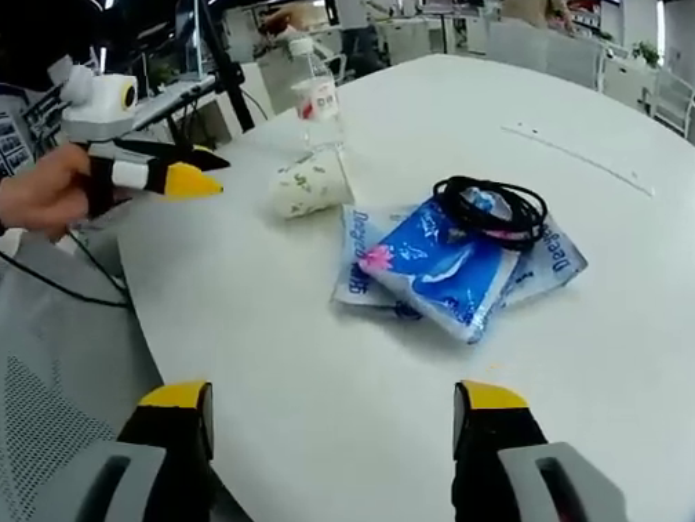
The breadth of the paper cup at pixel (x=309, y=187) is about 7.3 centimeters.
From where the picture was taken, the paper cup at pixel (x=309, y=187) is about 28.1 centimeters away.
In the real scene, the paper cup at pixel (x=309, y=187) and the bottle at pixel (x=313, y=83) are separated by 15.8 centimeters, point to point.
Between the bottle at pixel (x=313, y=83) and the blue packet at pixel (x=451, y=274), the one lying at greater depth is the bottle.
